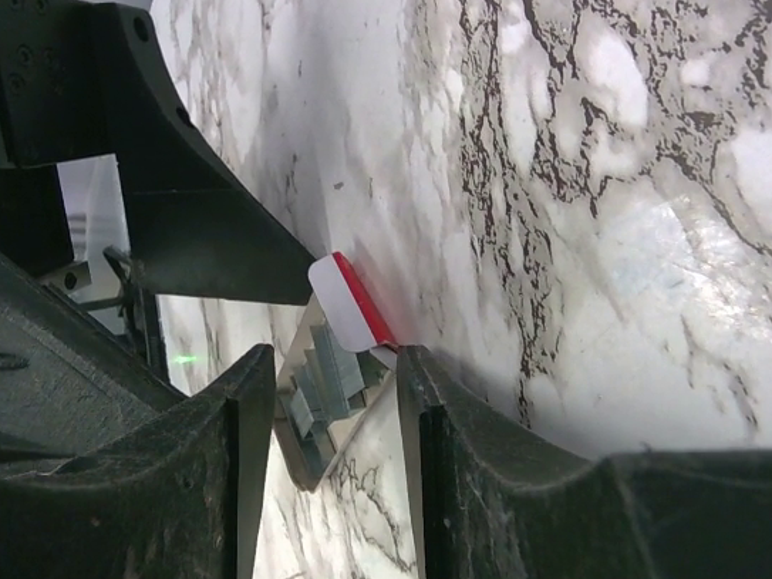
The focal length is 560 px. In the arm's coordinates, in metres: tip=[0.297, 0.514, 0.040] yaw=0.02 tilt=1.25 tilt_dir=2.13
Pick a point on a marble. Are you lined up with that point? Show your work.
Marble: at (550, 138)
Spot straight below the gripper: (336, 352)
Error right in the image ≈ 0.055 m
Error up in the image ≈ 0.046 m
Image right, in the arm's axes = (cos(yaw), sin(yaw)) = (cos(0.02), sin(0.02)) = (1.000, 0.020)
Image up, in the arm's axes = (-sin(yaw), cos(yaw)) = (-0.020, 1.000)
Move = error right × image right + error up × image up = 0.055 × (1.000, 0.020) + 0.046 × (-0.020, 1.000) = (0.054, 0.047) m
Target = tip + move = (0.297, 0.514) + (0.054, 0.047) = (0.351, 0.561) m
Distance to move = √(0.054² + 0.047²) = 0.072 m
Lined up (within 0.02 m)? 0.072 ≥ 0.02, so no
